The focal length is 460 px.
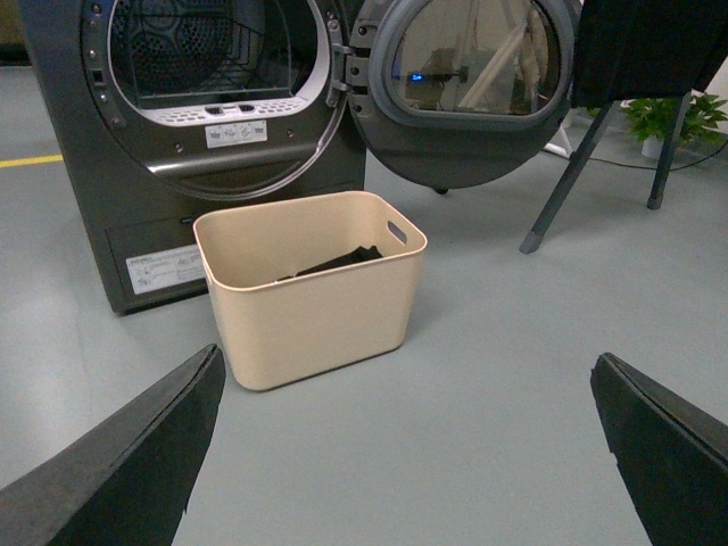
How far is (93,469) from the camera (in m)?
0.064

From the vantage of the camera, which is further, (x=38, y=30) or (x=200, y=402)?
(x=38, y=30)

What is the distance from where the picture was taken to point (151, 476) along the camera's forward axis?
0.073 m

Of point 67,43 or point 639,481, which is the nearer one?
point 639,481

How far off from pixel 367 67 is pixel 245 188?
13.63 inches

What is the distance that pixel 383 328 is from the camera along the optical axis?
0.839m

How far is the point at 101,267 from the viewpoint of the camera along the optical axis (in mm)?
873

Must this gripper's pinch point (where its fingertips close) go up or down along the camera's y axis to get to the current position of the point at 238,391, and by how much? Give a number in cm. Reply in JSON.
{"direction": "down", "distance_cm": 18.0}

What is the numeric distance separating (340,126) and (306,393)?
0.554 meters

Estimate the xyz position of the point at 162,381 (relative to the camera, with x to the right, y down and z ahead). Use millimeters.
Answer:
(-38, 19, 85)

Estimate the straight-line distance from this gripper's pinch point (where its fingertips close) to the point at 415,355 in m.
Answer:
0.829

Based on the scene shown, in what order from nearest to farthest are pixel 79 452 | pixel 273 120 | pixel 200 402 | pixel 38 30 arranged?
pixel 79 452
pixel 200 402
pixel 38 30
pixel 273 120

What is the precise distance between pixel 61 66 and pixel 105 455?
33.01 inches

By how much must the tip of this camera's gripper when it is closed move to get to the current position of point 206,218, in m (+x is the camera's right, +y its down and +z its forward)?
(-0.309, -0.134, 0.759)

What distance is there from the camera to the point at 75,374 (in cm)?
80.0

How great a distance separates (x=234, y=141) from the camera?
0.890 metres

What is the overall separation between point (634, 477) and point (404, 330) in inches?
31.42

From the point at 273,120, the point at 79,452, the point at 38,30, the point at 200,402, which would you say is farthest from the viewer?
the point at 273,120

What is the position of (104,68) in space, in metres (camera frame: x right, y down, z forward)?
(-0.424, -0.344, 0.734)

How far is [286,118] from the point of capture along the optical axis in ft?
3.003

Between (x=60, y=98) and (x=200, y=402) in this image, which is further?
(x=60, y=98)

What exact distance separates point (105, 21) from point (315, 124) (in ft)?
1.302

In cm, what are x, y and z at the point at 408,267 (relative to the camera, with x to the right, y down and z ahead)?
(7.8, -2.0, 78.4)

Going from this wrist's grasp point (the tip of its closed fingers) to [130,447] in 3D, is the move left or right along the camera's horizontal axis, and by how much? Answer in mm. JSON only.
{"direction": "left", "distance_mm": 45}

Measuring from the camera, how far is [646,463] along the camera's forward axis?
8.4 centimetres

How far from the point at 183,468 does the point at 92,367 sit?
0.875 m

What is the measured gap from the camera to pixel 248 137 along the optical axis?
2.949 ft
